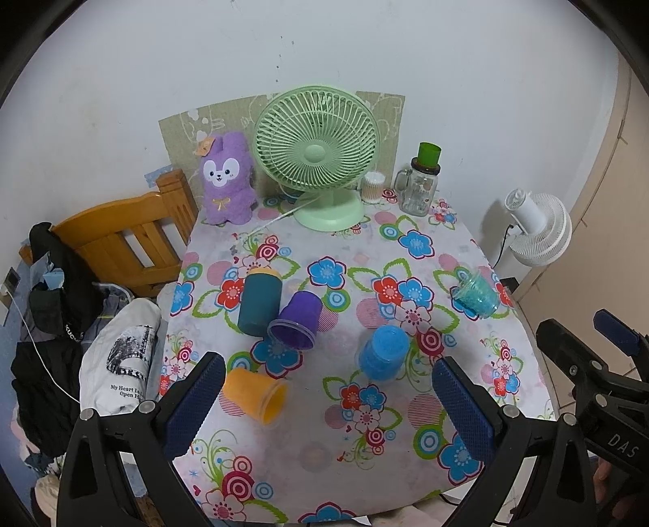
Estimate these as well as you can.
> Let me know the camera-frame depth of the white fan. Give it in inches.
Approximately 24.8 in.
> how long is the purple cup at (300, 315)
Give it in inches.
That's around 3.6 in.
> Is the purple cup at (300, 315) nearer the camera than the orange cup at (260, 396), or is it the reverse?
The nearer one is the orange cup.
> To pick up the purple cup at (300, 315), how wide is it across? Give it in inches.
2.3 in wide.
